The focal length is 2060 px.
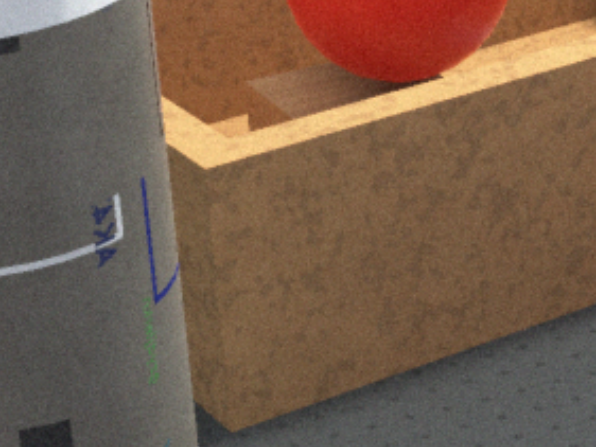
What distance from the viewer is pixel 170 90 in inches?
28.03

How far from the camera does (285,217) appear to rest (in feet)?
1.72

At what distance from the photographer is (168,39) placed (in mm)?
705

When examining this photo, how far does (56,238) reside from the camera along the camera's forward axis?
39.7cm

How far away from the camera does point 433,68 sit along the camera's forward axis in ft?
2.08

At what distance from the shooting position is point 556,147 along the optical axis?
0.56 metres
